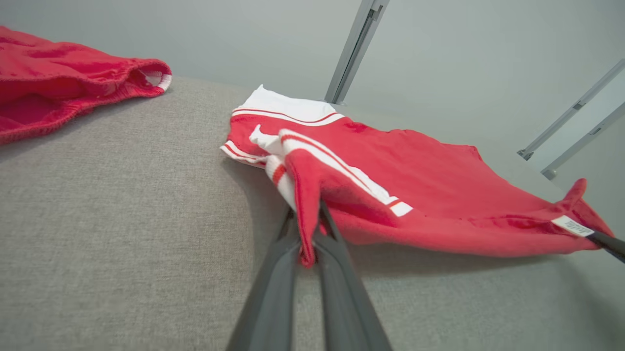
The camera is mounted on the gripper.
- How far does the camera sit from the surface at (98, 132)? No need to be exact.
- Approx. 0.21 meters.
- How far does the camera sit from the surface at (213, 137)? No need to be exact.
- Approx. 0.25 meters.
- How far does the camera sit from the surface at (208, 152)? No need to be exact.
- Approx. 0.23 meters.
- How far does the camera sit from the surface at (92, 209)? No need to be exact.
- Approx. 0.16 meters.
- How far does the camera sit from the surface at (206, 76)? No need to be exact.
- Approx. 0.60 meters.
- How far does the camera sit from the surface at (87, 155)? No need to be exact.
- Approx. 0.19 meters.
